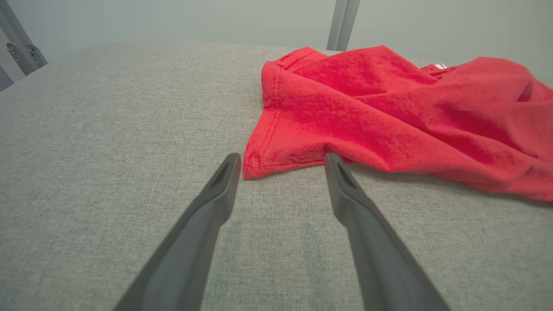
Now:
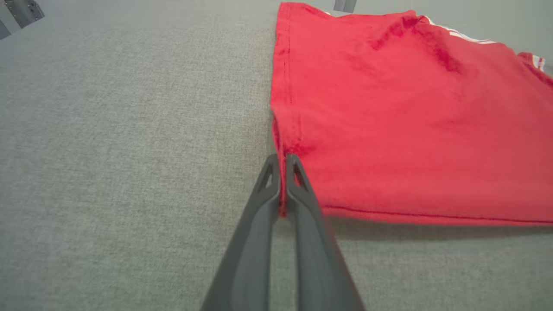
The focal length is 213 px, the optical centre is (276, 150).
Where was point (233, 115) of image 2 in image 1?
hidden
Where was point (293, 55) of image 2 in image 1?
[272, 122]
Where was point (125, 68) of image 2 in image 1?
[79, 155]
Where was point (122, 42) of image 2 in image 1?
[85, 117]
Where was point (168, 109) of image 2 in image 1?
[116, 215]
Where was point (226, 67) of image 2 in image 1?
[193, 146]
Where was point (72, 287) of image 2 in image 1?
out of view
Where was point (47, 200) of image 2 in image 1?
out of view
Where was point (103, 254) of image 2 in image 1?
out of view
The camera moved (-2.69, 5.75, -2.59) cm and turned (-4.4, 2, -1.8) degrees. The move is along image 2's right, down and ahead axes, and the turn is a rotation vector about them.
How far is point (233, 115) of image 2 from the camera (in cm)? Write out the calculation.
In image 1: hidden, so can't triangulate
Depth by eye ≈ 15.9 cm
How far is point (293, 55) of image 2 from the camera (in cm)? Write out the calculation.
In image 1: (272, 122)
Lens distortion: small
Without the rotation = (272, 122) rotated by (4.4, -2, 1.8) degrees = (266, 105)
Disparity in y = 105 − 55 = 50 px
Pixels from centre = 105 − 150 = -45 px
Depth = (focal length × move down − pixels from centre × move ahead) / disparity = (213 × 5.75 − (-45) × (-2.59)) / 50 = (1224.75 − 116.55) / 50 = 1108.2 / 50 = 22.2 cm
